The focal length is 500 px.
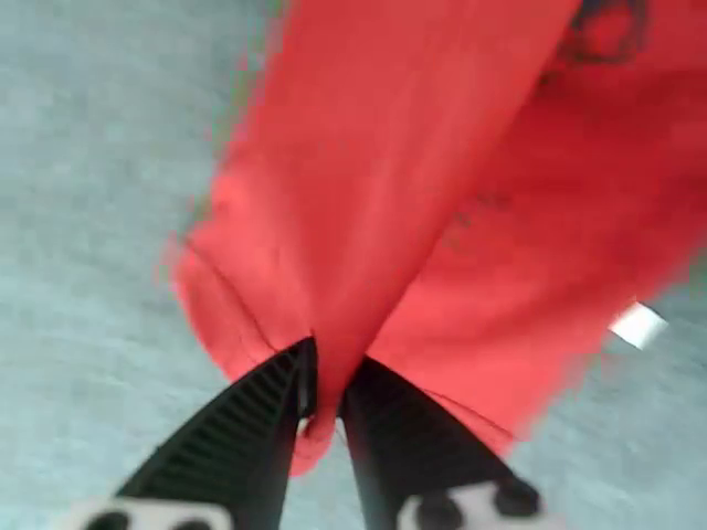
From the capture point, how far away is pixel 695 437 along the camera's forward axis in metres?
0.199

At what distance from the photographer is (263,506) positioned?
87mm

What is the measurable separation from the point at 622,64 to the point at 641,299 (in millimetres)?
85

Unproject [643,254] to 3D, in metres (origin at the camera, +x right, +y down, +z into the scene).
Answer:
(0.104, -0.004, 0.179)

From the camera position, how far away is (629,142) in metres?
0.173

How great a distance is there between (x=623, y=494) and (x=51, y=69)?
1.010ft

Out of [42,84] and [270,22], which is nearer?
[270,22]

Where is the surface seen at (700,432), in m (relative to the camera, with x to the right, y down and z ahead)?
(0.139, 0.066, 0.198)

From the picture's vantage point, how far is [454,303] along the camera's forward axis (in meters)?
0.189

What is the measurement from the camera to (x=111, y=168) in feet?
0.734

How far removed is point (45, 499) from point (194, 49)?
0.265 metres

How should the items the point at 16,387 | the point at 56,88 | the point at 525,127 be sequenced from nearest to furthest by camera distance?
the point at 525,127 < the point at 56,88 < the point at 16,387

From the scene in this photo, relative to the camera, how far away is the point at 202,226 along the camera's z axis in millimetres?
220

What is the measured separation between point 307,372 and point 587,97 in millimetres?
136

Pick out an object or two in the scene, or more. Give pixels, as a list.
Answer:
- red shirt (442, 166)

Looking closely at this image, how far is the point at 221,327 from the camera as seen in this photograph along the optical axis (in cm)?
22.6

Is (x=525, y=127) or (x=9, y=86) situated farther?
(x=9, y=86)

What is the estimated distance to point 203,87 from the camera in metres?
0.204
